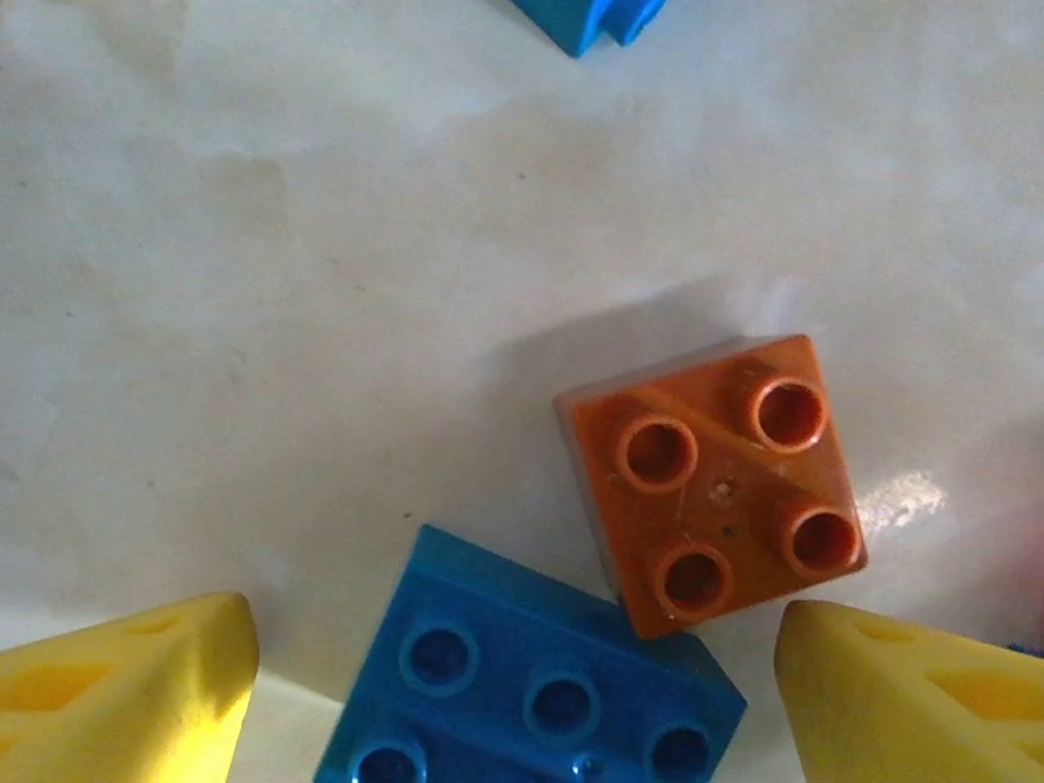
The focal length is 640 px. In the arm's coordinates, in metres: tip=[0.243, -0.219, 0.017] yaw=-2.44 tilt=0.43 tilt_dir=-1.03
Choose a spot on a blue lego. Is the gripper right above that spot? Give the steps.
Blue lego: at (501, 676)
Where the gripper would land: (516, 631)
Error right in the picture: about -0.003 m
Error up in the picture: about 0.000 m
Picture right, in the arm's axes = (cos(yaw), sin(yaw)) = (cos(-2.44), sin(-2.44)) = (-0.764, -0.645)
Picture up, in the arm's axes = (-sin(yaw), cos(yaw)) = (0.645, -0.764)
Move = error right * picture right + error up * picture up = -0.003 * (-0.764, -0.645) + 0.000 * (0.645, -0.764) = (0.002, 0.002) m
New position = tip + move = (0.243, -0.219) + (0.002, 0.002) = (0.245, -0.217) m
Length of the move = sqrt(0.002^2 + 0.002^2) = 0.003 m
Lined up (within 0.02 m)? 0.003 < 0.02, so yes
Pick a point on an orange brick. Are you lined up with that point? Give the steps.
Orange brick: at (708, 460)
Where the gripper would land: (516, 631)
Error right in the picture: about 0.022 m
Error up in the picture: about 0.027 m
Picture right, in the arm's axes = (cos(yaw), sin(yaw)) = (cos(-2.44), sin(-2.44)) = (-0.764, -0.645)
Picture up, in the arm's axes = (-sin(yaw), cos(yaw)) = (0.645, -0.764)
Move = error right * picture right + error up * picture up = 0.022 * (-0.764, -0.645) + 0.027 * (0.645, -0.764) = (0.001, -0.035) m
New position = tip + move = (0.243, -0.219) + (0.001, -0.035) = (0.244, -0.254) m
Length of the move = sqrt(0.001^2 + (-0.035)^2) = 0.035 m
Lined up (within 0.02 m)? 0.035 >= 0.02, so no
